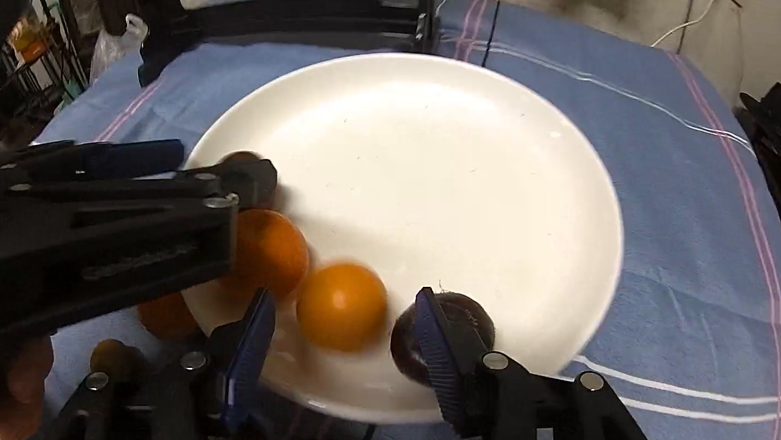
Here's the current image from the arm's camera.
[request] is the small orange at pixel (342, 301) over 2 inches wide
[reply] No.
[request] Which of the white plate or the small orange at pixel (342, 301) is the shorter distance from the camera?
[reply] The small orange.
